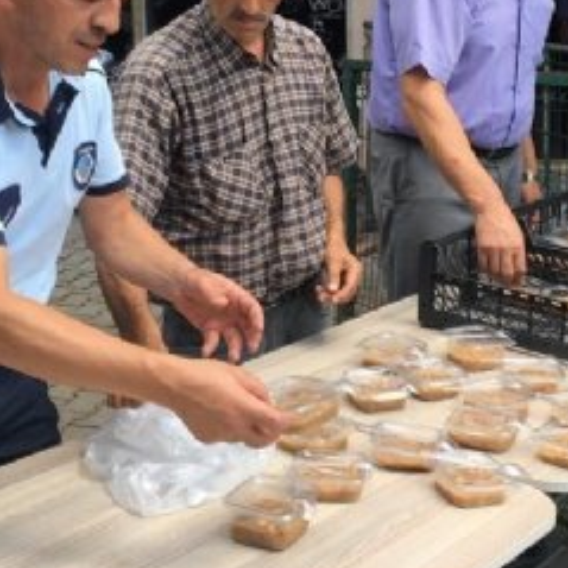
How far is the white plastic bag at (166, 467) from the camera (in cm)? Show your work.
Opposite edges: (90, 436), (237, 490)
Actual span ≈ 26.4 cm
Span in the image = √((237 - 90)² + (490 - 436)²) = 157 px
Focal length ≈ 1180 px
Depth = focal length · actual span / span in the image = 1180 · 26.4 / 157 = 198.4 cm
